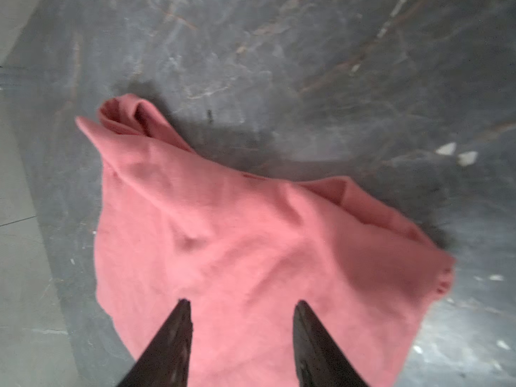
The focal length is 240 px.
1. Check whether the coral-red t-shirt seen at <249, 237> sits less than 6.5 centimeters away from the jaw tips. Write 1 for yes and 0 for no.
1
